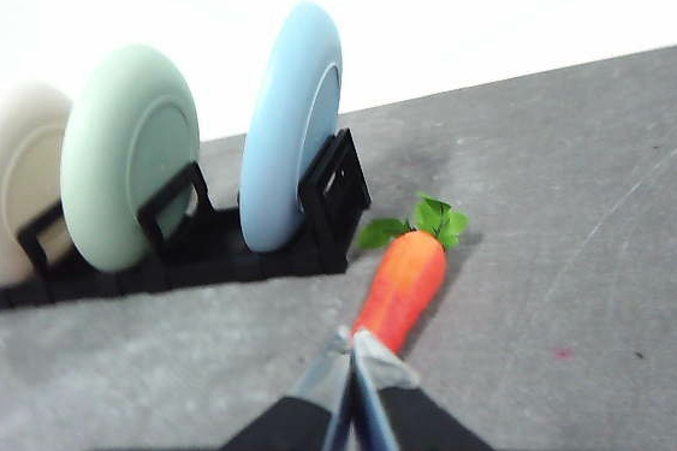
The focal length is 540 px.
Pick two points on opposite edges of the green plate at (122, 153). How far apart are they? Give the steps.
True size ~ 17.5 cm
Edges: (76, 247), (170, 62)
Size in the image = sqrt((170 - 76)**2 + (247 - 62)**2) = 208 px
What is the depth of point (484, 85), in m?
0.734
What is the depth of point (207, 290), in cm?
46.6
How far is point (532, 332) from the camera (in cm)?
32.0
